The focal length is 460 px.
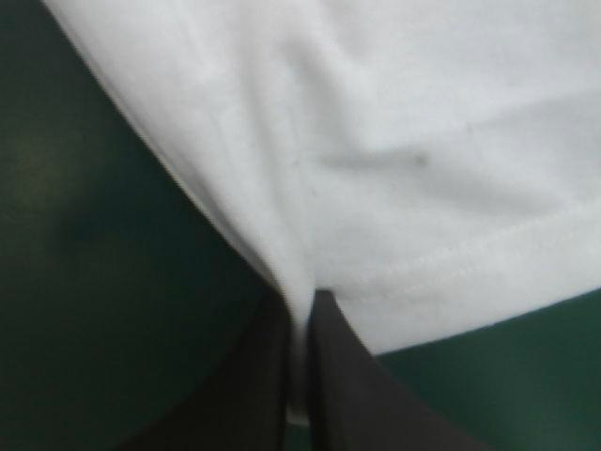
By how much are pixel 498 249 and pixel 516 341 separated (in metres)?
0.026

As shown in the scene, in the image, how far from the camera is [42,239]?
0.100 m

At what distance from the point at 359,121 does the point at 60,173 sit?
0.064 meters

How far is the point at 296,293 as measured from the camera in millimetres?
109

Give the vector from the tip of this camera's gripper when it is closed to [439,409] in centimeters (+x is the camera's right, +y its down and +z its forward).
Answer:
(3.8, 2.5, 0.9)

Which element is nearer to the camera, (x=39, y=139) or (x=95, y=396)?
(x=39, y=139)

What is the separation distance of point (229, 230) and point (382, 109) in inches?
1.74

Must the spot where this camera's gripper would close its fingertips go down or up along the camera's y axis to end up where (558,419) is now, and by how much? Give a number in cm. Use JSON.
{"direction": "down", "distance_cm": 3.1}

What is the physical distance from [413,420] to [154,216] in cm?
6.5

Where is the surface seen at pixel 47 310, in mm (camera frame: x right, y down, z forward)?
(-57, 25, 107)

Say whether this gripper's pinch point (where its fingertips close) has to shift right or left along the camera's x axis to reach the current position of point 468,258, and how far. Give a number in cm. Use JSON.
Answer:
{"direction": "right", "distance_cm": 4.1}

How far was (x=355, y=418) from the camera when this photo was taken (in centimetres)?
6.6

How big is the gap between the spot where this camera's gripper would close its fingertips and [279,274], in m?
0.019

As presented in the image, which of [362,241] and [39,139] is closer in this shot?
[39,139]

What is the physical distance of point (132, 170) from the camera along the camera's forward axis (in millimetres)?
97

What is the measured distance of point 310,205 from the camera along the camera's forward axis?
11.1cm

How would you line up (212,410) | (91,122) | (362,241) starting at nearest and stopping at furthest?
(212,410) → (91,122) → (362,241)

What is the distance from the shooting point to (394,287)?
0.117 meters

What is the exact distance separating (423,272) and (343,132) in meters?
0.041

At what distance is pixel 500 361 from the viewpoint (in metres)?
0.125

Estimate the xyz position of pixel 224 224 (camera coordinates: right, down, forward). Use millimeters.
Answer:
(-16, 5, 105)

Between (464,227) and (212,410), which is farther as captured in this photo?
(464,227)

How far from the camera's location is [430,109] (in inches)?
4.20

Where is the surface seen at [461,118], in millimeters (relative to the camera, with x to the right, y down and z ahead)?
(38, -19, 107)

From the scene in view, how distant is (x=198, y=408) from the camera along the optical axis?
0.069 metres

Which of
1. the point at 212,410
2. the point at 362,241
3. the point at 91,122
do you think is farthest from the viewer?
the point at 362,241

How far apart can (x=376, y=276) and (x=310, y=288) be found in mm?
17
